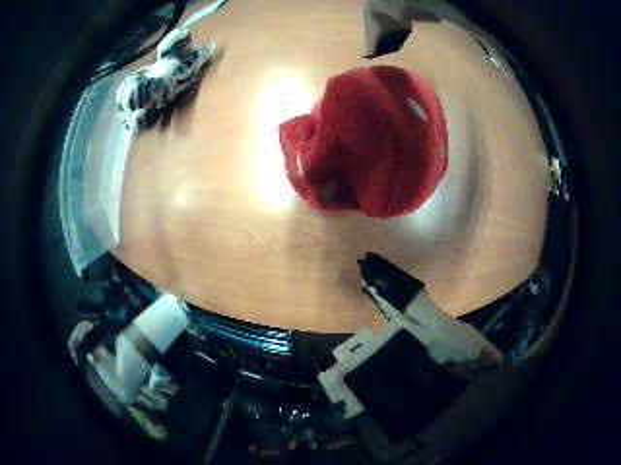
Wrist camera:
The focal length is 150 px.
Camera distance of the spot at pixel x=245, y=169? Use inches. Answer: Close to 4.7 inches.
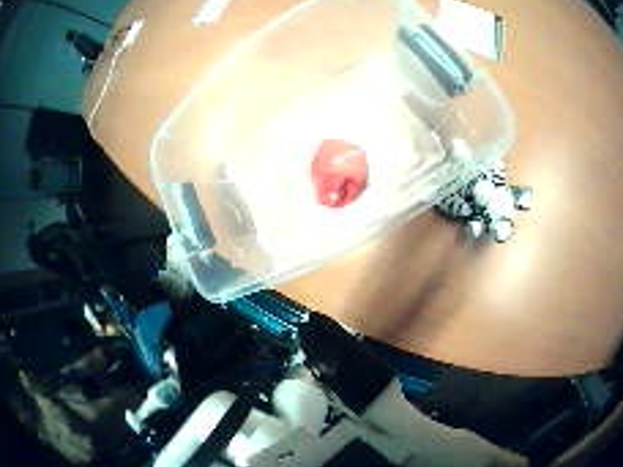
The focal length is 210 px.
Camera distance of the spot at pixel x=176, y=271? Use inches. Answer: Close to 45.5 inches.
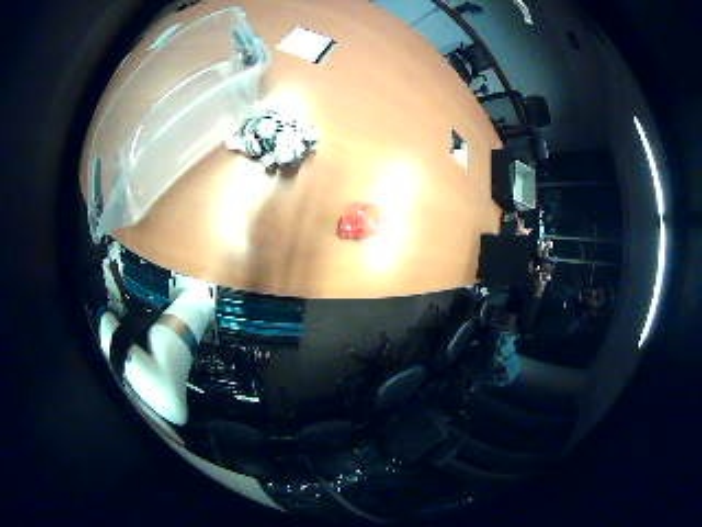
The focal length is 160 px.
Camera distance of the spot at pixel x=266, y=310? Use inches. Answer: Close to 13.6 inches.
